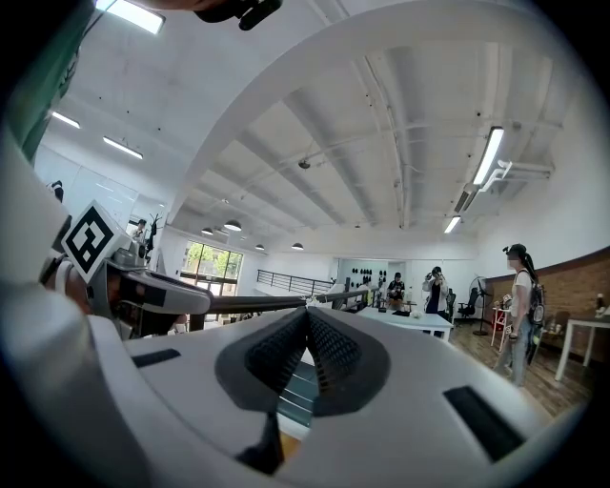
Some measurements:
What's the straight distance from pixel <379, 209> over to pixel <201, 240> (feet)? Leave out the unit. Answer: 28.1
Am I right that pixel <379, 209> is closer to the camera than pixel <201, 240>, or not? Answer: yes
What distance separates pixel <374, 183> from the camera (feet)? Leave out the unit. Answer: 11.4
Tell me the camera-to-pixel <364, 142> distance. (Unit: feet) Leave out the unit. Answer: 7.7
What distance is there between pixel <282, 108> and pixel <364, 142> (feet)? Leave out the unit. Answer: 5.4
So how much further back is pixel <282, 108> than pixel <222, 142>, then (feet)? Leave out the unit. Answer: 3.1
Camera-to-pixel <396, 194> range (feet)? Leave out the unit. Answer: 11.4
